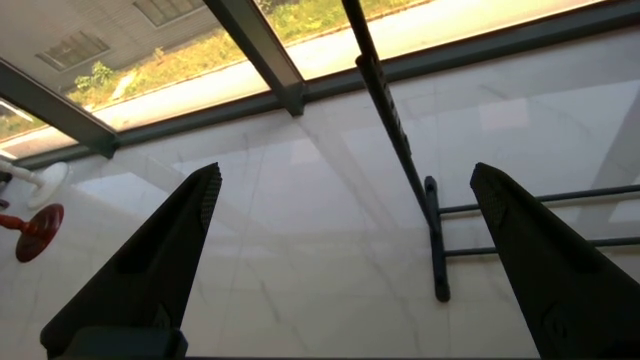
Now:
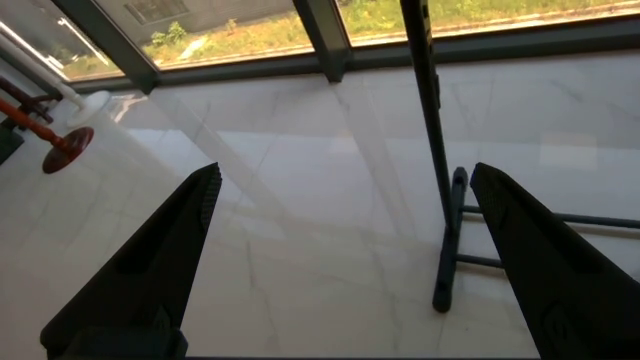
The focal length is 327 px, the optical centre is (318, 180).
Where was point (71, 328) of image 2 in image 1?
on the gripper
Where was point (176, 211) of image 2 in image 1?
on the gripper
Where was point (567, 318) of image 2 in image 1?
on the gripper
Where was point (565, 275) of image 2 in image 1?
on the gripper
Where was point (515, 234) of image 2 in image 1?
on the gripper
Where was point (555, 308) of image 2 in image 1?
on the gripper
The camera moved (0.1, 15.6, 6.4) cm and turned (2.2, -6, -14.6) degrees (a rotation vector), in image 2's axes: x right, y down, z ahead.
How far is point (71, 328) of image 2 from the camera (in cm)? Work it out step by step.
Same point in image 1: it moves with the camera, so can't triangulate
Depth ~ 12.0 cm
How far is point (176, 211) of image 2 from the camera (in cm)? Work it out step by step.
Same point in image 1: it moves with the camera, so can't triangulate
Depth ~ 18.2 cm
